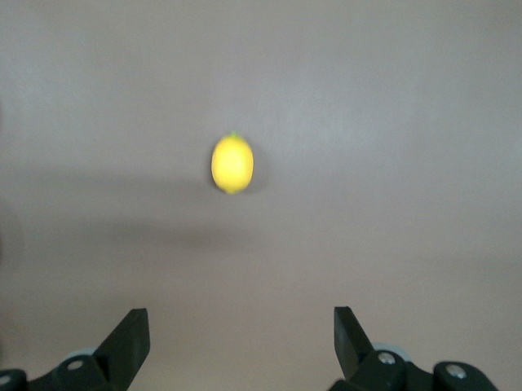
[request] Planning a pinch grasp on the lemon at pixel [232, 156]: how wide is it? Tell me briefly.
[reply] My estimate is 0.062 m.
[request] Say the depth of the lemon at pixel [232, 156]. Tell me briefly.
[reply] Around 0.456 m.
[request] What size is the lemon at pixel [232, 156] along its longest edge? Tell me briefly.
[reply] My estimate is 0.090 m.
